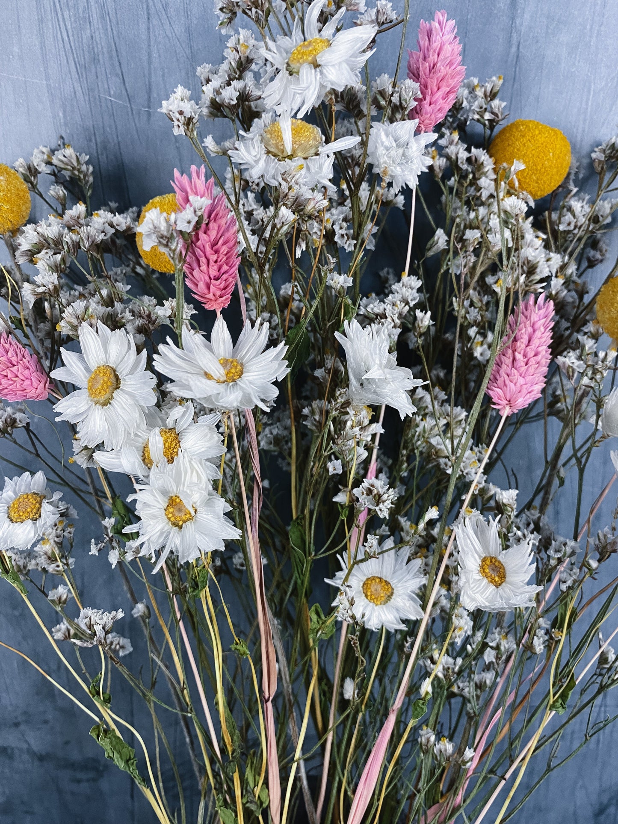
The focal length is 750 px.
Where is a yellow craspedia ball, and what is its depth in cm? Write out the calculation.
Location: (534, 155)
Edges: (501, 128), (563, 179)
Size in the image = sqrt((563 - 501)^2 + (179 - 128)^2) = 80 px
Actual size: about 2.6 cm
Depth = focal length * actual size / size in the image = 750 * 2.6 / 80 = 24.4 cm
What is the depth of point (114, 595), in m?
0.296
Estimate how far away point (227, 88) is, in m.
0.200
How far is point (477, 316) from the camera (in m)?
0.244
